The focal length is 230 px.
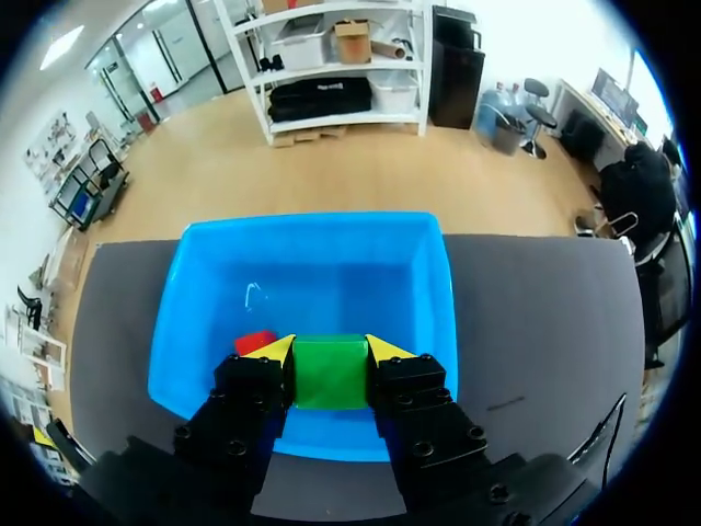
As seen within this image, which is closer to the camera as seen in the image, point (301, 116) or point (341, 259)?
point (341, 259)

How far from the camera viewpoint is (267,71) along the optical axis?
106.6cm

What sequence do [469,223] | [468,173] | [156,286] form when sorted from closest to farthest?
[156,286], [469,223], [468,173]

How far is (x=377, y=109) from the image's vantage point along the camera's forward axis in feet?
4.42

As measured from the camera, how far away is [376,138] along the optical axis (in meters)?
1.41

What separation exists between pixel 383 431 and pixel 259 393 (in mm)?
45

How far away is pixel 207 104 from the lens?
2328 mm

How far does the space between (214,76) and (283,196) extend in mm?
2711

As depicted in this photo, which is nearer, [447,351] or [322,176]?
[447,351]

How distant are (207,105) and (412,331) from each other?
3.52 m

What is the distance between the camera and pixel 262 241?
195 mm

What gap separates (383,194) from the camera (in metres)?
1.17

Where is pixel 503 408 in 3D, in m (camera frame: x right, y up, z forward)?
(0.156, -0.144, 0.140)

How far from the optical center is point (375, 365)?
0.09 meters

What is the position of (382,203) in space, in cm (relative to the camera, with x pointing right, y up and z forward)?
(22.7, 26.5, 114.6)

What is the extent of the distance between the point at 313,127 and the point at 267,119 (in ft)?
1.12

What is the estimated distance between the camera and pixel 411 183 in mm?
1187

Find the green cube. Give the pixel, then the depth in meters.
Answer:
(331, 377), 0.092 meters
